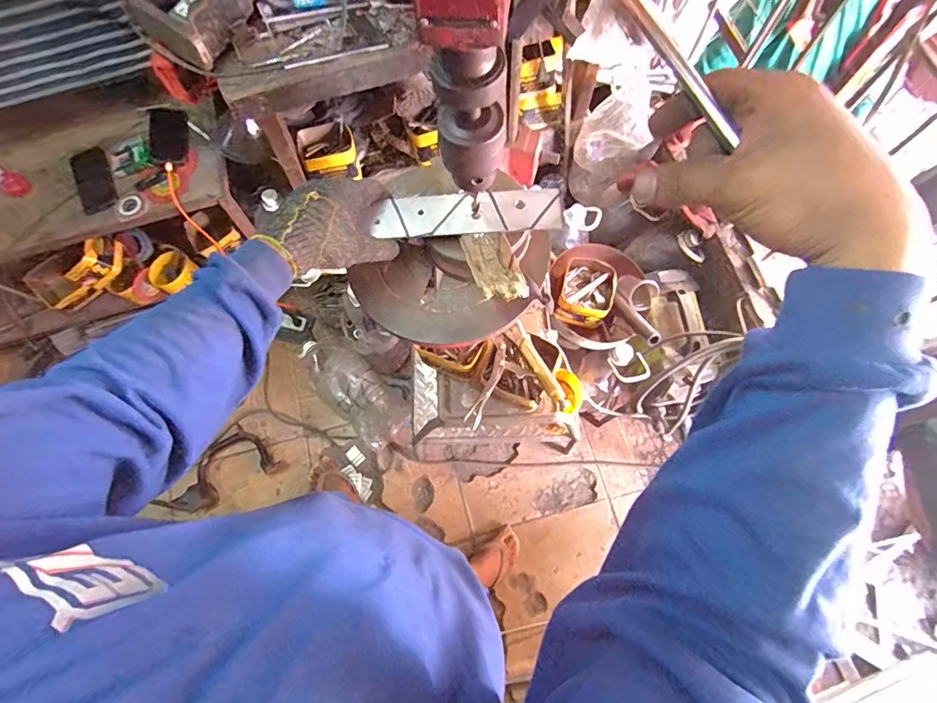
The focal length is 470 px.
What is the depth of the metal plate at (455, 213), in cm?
51.0
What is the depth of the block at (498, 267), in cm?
49.9
